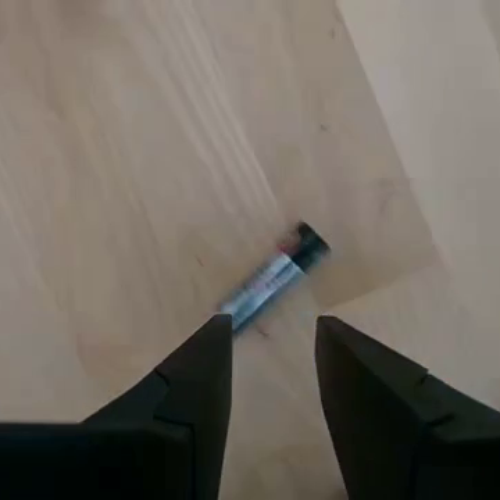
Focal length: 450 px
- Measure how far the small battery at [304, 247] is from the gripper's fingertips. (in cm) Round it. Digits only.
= 6
